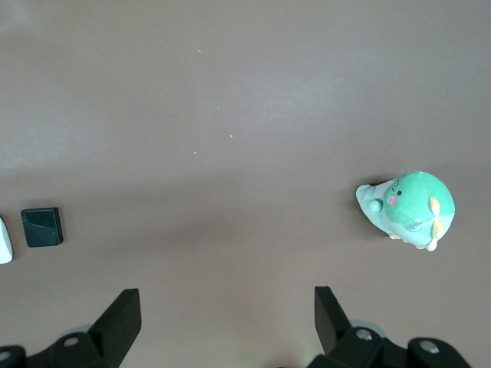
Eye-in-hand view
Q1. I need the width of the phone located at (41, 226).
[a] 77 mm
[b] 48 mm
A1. a

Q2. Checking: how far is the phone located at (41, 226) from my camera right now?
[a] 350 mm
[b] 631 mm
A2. b

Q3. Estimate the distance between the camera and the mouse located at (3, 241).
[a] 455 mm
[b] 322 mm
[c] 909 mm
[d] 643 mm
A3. d

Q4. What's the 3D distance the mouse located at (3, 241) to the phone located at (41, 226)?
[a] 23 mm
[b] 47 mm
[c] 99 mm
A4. c

